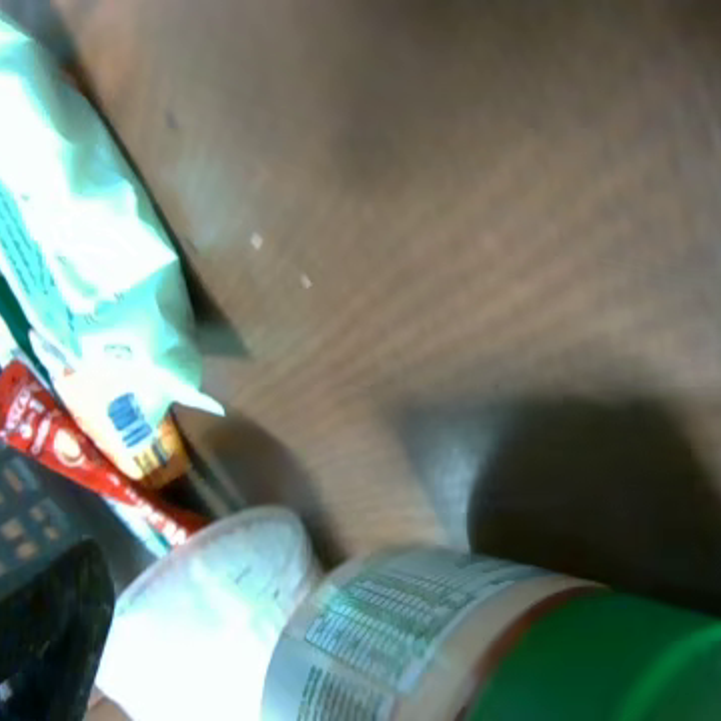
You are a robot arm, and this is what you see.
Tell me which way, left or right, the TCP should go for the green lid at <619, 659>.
I'd say right.
